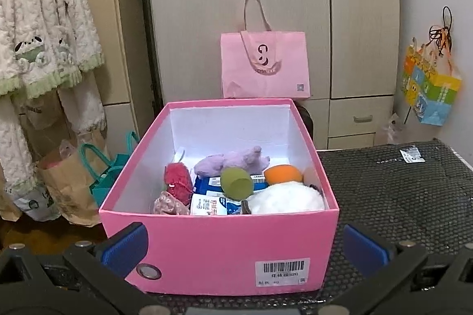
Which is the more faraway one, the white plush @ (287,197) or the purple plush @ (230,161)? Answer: The purple plush is farther.
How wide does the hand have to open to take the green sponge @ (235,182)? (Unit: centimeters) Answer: My estimate is 4.3 centimeters.
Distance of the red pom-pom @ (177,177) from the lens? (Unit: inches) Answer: Its depth is about 15.8 inches.
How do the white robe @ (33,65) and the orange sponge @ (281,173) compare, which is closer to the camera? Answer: The orange sponge is in front.
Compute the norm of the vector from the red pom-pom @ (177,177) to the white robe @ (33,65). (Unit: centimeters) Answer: Close to 75.5 centimeters.
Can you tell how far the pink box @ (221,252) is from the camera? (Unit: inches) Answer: It's 10.0 inches away.
